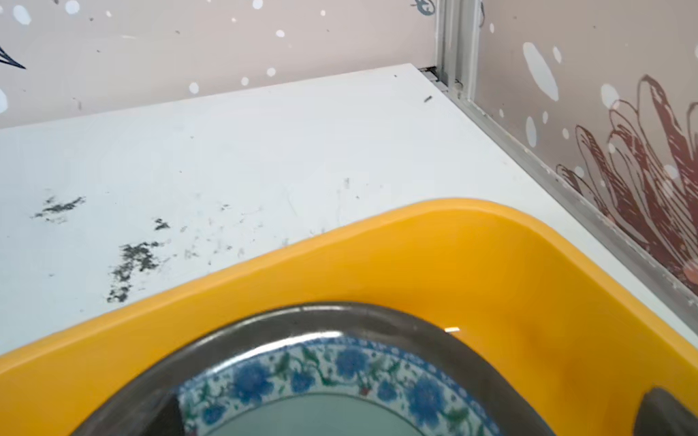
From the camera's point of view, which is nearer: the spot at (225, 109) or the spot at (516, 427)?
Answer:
Looks like the spot at (516, 427).
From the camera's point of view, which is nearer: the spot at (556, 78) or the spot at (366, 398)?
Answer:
Looks like the spot at (366, 398).
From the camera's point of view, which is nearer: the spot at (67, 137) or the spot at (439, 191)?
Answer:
Looks like the spot at (439, 191).
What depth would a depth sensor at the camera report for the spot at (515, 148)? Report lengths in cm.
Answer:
It's 46.6 cm away.
